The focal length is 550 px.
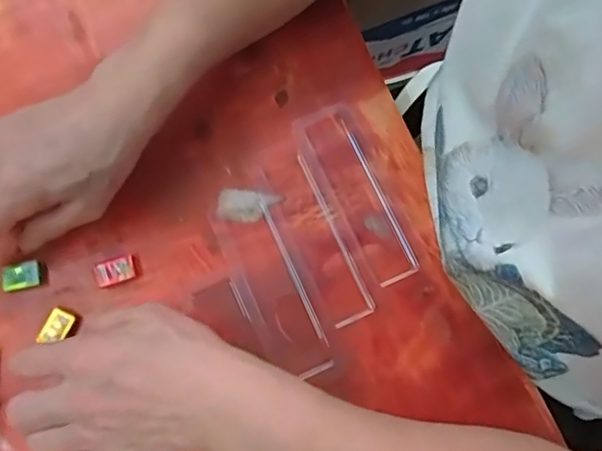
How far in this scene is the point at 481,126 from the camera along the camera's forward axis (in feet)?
0.99

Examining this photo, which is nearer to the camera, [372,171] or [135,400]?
[135,400]

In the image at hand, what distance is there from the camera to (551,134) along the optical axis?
10.26 inches

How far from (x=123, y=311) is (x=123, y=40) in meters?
0.22

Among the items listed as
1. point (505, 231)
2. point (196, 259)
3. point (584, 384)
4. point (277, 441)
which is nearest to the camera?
point (277, 441)

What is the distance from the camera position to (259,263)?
0.38 metres

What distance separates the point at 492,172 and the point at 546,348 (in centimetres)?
11.7

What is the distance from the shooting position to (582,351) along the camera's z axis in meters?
0.32

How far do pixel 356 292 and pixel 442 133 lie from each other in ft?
0.39

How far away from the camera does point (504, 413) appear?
35.6 cm

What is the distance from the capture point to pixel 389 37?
37.46 inches

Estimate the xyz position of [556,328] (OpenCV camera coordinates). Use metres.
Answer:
(0.147, 0.059, 0.318)

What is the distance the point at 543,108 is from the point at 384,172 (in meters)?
0.15

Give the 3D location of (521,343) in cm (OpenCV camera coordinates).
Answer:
(13.6, 7.3, 34.2)

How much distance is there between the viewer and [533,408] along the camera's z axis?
0.36 meters

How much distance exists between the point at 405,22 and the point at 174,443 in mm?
806

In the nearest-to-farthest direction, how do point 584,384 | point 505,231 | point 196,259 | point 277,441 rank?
point 277,441 → point 505,231 → point 584,384 → point 196,259

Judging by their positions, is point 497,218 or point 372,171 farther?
point 372,171

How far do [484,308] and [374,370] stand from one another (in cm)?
8.2

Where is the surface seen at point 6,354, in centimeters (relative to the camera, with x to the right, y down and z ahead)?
(-19.6, 8.5, 36.8)

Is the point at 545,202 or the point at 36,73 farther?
the point at 36,73

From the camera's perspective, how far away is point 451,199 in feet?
1.08

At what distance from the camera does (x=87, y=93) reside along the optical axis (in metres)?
0.34
